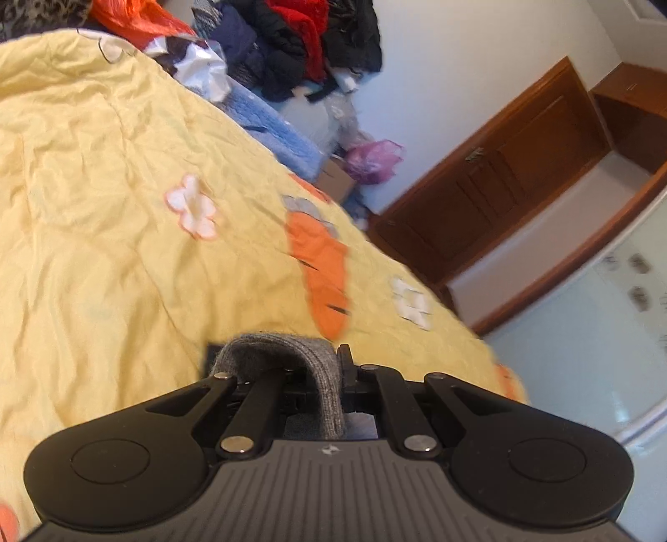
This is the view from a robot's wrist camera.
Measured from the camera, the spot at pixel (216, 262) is 9 inches away.
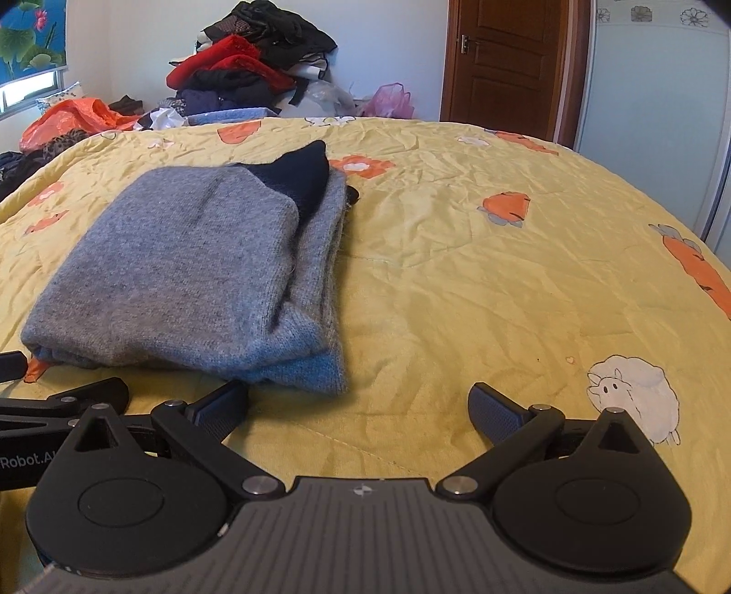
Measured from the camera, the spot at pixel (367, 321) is 7 inches away.
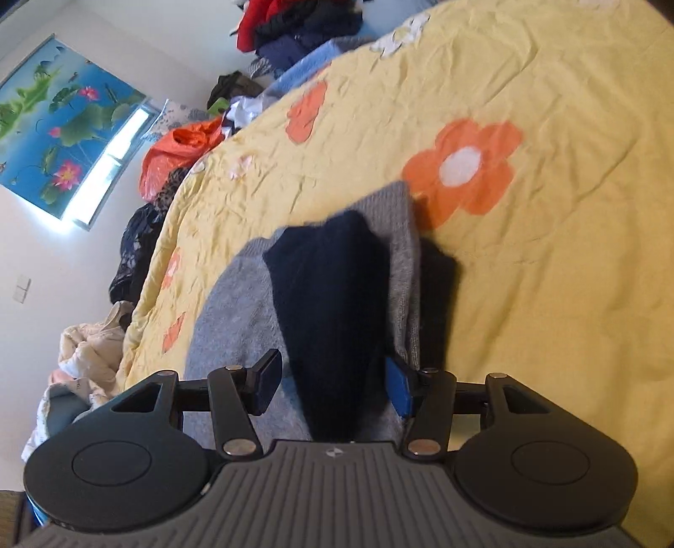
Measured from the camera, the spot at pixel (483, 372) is 5 inches away.
